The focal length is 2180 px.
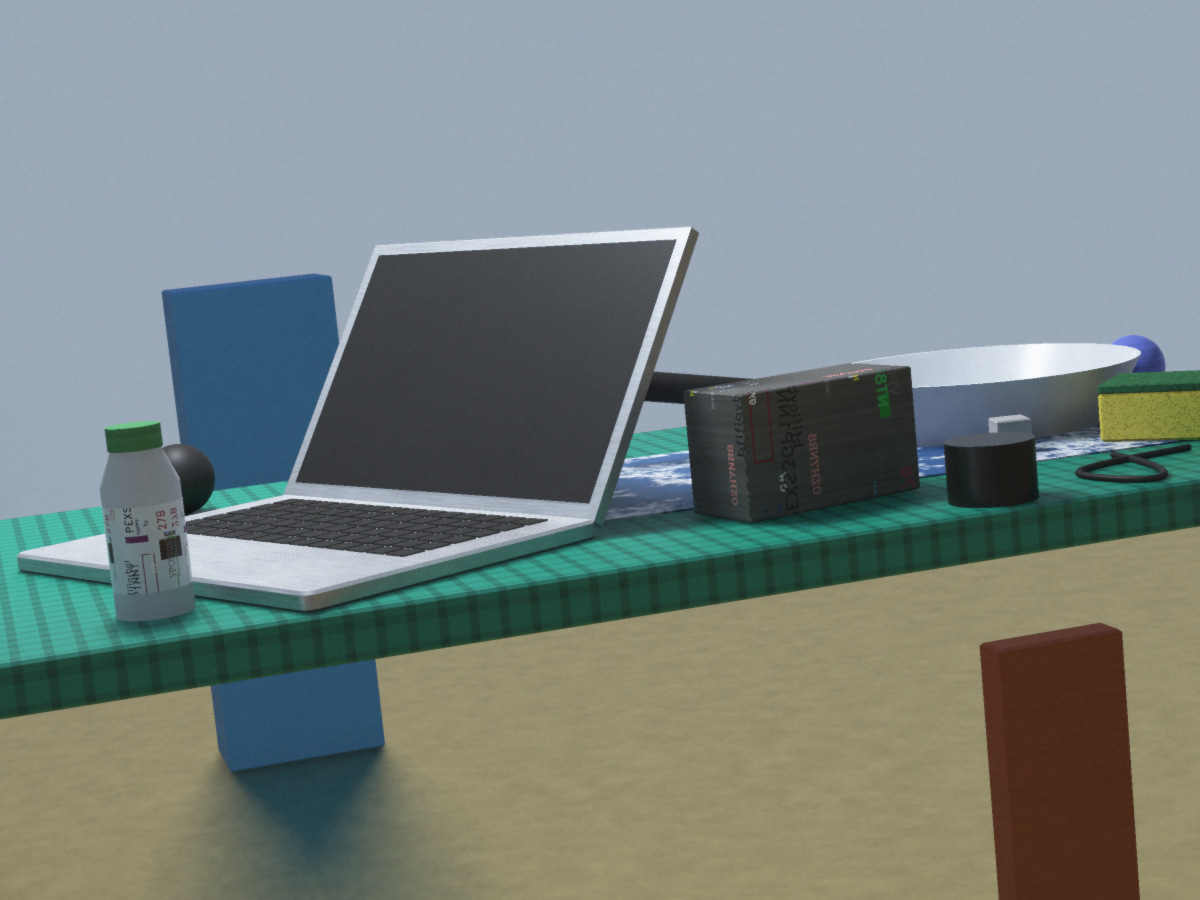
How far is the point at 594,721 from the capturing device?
4528 millimetres

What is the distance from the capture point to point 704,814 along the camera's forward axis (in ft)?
12.562

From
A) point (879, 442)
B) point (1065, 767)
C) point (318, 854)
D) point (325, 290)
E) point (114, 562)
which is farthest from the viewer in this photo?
point (325, 290)

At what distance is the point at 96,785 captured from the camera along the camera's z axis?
441.3 cm

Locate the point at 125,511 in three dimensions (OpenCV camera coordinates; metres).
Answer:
(-0.256, 0.033, 1.177)

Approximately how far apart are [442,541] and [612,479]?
0.367 ft

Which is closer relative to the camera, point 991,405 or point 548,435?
point 548,435

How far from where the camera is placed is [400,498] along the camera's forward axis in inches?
56.47

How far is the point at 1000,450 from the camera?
4.163 feet

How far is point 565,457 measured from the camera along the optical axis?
1337 mm

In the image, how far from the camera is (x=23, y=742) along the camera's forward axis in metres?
4.828

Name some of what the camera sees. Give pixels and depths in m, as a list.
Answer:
- laptop [448,422]: 1.431 m

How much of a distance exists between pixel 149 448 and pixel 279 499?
327 millimetres

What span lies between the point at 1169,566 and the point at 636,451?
4.075 m

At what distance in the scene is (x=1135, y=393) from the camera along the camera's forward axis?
145.3 cm

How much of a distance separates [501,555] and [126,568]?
0.690 ft

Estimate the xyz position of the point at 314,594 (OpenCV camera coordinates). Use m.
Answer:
(-0.152, 0.077, 1.159)

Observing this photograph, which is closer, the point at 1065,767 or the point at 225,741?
the point at 1065,767
